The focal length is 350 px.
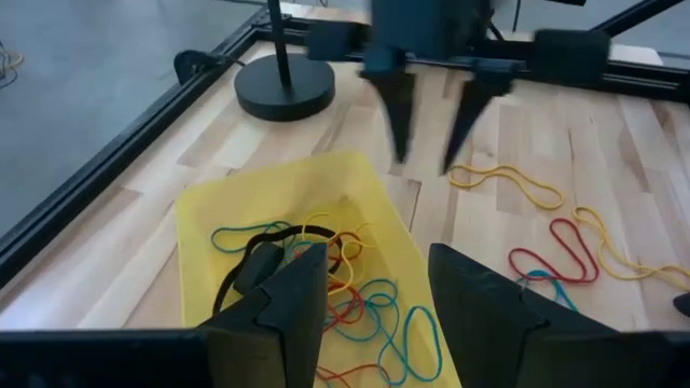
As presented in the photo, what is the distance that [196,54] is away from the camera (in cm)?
55.5

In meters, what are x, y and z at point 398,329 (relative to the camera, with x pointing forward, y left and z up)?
(0.303, -0.044, -0.115)

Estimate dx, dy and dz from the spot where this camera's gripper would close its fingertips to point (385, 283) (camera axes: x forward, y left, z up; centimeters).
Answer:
(22.3, -2.5, -6.3)

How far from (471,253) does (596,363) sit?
1.077ft

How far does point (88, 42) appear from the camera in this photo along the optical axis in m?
2.456

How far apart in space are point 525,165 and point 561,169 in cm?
4.4

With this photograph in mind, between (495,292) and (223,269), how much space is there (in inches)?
12.40

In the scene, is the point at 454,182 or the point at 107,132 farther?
the point at 107,132

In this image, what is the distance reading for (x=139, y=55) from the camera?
2.337 metres

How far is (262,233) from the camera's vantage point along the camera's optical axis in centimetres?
35.3

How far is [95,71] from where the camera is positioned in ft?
7.221

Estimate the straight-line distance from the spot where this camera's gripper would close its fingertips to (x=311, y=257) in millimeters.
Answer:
26

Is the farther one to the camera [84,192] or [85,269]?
[84,192]

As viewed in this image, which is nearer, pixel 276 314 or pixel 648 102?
pixel 276 314

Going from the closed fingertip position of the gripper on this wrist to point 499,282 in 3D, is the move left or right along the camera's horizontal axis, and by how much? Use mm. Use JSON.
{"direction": "right", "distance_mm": 24}

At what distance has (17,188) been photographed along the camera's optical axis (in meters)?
1.556

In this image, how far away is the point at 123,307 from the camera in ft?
1.047

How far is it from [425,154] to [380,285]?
7.81 inches

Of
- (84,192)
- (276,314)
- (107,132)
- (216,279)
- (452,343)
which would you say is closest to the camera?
(276,314)

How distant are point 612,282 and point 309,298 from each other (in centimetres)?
37.5

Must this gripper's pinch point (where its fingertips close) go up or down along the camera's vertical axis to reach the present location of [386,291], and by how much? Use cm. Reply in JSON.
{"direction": "down", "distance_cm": 6.9}

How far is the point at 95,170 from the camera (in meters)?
0.409

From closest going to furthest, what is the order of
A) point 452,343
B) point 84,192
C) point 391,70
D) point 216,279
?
point 452,343, point 391,70, point 216,279, point 84,192

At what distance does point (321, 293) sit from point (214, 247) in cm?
30.0

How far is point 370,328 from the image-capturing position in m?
0.304

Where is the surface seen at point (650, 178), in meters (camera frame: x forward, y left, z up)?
(0.425, -0.373, 0.024)

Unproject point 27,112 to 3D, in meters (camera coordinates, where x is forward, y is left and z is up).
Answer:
(1.921, 1.781, 0.472)
